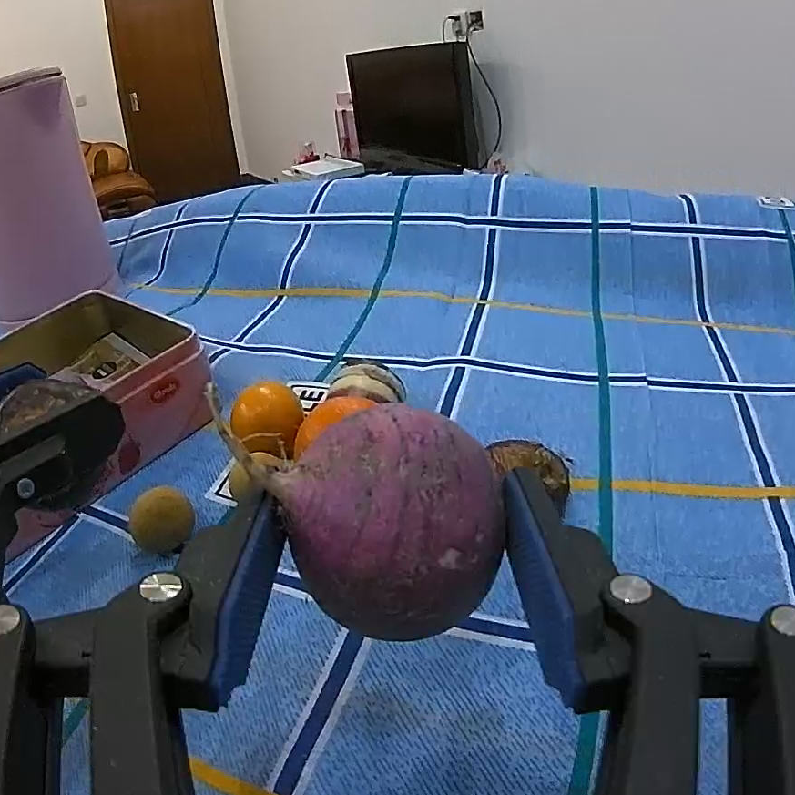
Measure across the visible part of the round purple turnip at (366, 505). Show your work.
Real span ≈ 4.2 cm
Opposite edges: (291, 547), (478, 443)
Apparent span = √((478 − 291)² + (547 − 443)²) = 214 px
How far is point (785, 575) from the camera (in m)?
0.153
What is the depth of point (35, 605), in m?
0.178
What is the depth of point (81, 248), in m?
0.448
